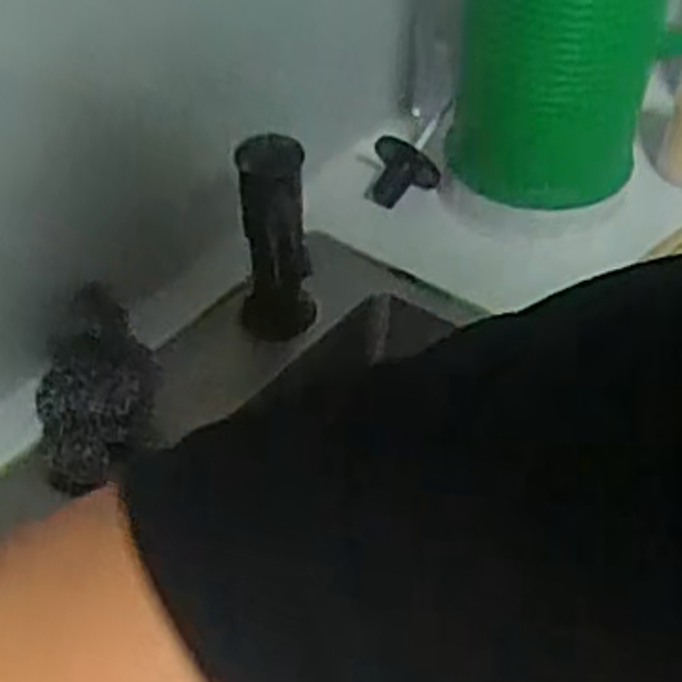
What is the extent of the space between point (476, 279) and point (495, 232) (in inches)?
1.54

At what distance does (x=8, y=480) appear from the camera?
1.794ft

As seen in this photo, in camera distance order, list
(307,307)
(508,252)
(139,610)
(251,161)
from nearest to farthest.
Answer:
1. (139,610)
2. (251,161)
3. (307,307)
4. (508,252)

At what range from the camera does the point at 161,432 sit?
554mm

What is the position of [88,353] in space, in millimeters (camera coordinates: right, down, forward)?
(-137, 7, 578)

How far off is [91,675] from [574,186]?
2.705ft

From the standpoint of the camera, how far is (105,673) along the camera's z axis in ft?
0.863

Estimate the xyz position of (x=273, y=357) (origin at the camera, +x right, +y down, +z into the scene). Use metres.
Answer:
(-0.042, 0.010, 0.669)

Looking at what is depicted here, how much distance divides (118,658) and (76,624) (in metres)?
0.014

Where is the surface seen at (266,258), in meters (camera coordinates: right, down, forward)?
(-0.042, -0.046, 0.602)

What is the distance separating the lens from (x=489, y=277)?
72.4 centimetres

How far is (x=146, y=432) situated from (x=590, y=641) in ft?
1.080

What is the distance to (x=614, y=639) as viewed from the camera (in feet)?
0.889

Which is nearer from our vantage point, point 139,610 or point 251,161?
point 139,610

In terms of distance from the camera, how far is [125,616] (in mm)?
260

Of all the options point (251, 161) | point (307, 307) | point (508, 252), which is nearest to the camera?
point (251, 161)

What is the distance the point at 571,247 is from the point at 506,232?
4.4cm

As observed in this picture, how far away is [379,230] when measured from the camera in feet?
2.399

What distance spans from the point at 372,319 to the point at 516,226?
0.386 ft

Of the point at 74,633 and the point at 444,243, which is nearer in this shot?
the point at 74,633

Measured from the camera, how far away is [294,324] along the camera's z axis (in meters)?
0.645

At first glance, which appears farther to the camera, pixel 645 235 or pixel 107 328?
pixel 645 235

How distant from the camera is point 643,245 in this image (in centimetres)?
72.6
